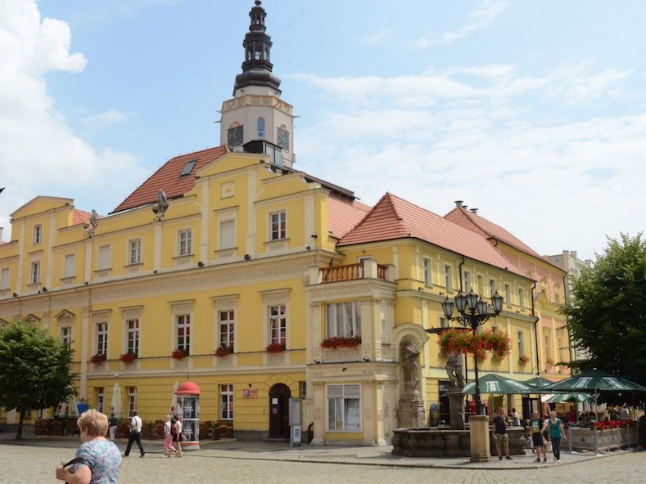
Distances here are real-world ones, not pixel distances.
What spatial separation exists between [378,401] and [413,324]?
3986 mm

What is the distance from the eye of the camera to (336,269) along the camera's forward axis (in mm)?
33045

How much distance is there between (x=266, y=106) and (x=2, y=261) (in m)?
21.7

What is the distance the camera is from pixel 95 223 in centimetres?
4374

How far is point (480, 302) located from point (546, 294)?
32.4m

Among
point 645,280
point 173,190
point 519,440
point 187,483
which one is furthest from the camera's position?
point 173,190

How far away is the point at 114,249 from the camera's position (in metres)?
42.4

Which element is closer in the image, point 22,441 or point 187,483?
point 187,483

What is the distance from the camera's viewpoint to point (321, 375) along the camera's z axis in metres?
32.2

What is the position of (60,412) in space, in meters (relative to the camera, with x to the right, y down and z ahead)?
(-14.66, 9.53, 41.02)

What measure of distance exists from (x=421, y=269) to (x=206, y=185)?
12.2m

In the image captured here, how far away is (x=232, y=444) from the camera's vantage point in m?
32.8

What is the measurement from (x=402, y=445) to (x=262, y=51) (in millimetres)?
40569

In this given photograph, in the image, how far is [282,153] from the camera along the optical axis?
5541cm

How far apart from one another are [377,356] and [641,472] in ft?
46.3

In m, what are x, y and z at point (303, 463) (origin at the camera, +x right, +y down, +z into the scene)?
(-0.66, 7.43, 24.55)

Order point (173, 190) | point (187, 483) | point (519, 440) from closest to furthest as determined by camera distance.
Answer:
1. point (187, 483)
2. point (519, 440)
3. point (173, 190)

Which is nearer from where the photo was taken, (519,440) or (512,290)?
(519,440)

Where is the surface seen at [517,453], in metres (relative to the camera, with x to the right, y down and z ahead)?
(6.62, 7.22, 24.92)

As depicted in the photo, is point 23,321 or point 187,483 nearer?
point 187,483

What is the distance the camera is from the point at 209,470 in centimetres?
2101

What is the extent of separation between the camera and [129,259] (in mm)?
41346

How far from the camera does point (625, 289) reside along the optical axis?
34.0 m
